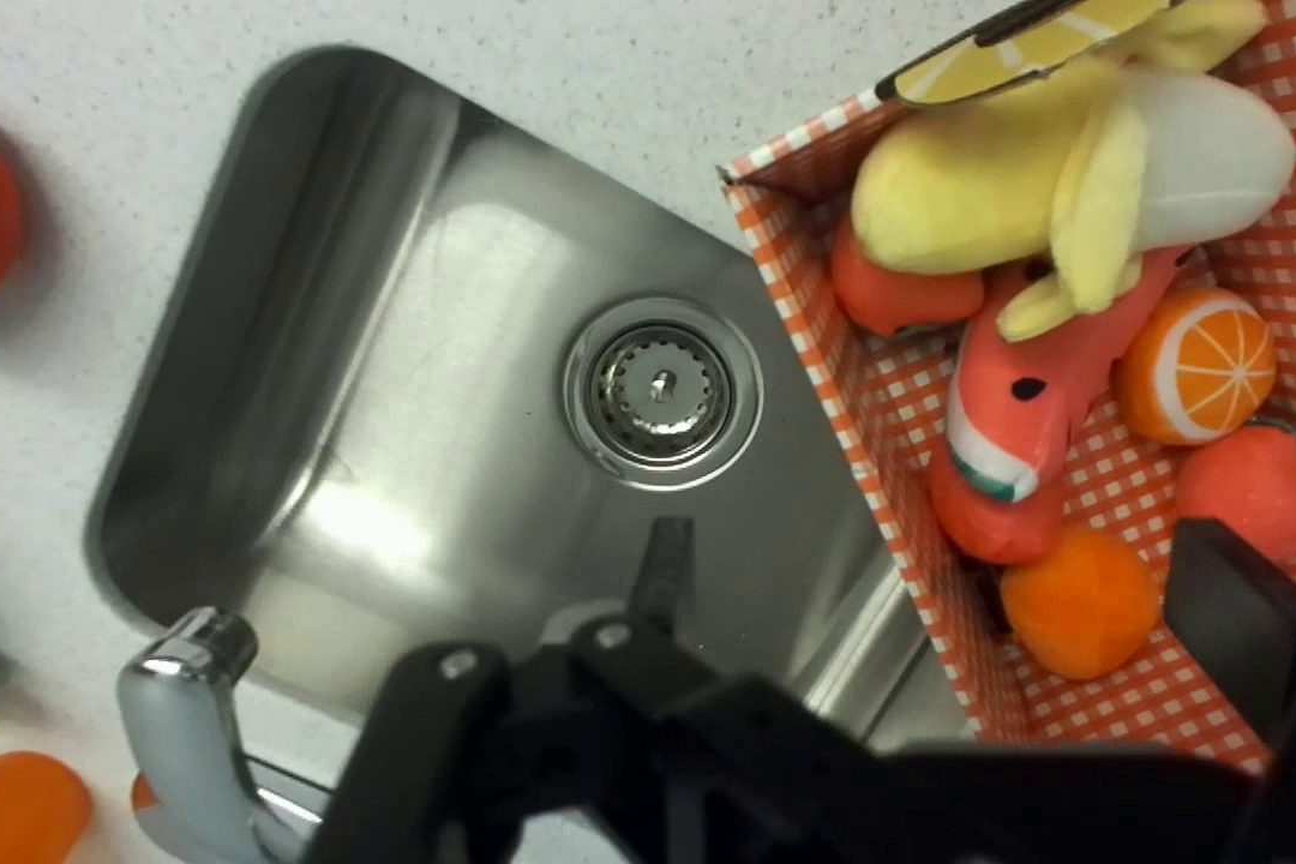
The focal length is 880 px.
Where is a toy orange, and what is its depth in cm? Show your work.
Position in the image: (1193, 376)
Endpoints: (1151, 439), (1245, 303)
Span in pixels = √((1245 − 1151)² + (439 − 303)²) = 165 px
Physical span ≈ 5.6 cm
Distance from the camera = focal length × physical span ÷ span in pixels = 880 × 5.6 ÷ 165 = 29.9 cm
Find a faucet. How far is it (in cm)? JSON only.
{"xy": [180, 676], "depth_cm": 22.2}
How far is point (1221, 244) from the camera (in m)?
0.32
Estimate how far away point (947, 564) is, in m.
0.31
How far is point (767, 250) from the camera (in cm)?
24.0
